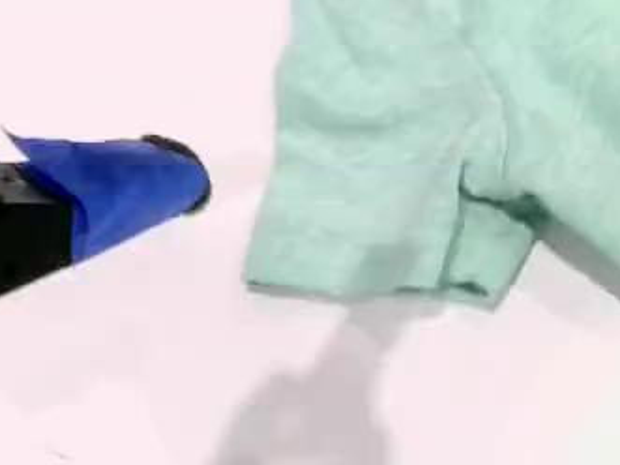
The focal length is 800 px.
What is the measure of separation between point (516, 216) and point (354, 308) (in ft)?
0.14

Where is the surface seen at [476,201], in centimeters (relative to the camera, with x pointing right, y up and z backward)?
(3.4, 0.7, -16.5)

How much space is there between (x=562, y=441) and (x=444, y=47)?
88 mm

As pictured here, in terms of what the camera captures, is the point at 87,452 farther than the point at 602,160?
Yes

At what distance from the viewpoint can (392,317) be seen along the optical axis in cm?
17.2

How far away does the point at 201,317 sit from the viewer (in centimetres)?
20.2

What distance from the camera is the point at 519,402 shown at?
0.15 meters

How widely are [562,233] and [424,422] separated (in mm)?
49

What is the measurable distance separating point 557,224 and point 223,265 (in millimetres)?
83

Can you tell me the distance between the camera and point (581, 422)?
147 millimetres

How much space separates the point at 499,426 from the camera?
0.508ft

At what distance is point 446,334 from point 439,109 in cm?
5.1

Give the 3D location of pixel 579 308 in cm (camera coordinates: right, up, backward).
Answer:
(5.0, -1.5, -15.2)

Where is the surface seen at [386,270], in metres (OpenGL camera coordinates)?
(0.016, -0.009, -0.172)

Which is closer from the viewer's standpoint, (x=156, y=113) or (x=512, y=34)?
(x=512, y=34)

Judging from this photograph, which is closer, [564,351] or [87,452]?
[564,351]

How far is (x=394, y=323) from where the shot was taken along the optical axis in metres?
0.17

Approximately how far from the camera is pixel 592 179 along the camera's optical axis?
0.15m

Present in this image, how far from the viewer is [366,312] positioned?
17.6 cm

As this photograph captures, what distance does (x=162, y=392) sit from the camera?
202 millimetres

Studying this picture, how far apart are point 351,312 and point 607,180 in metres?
0.06
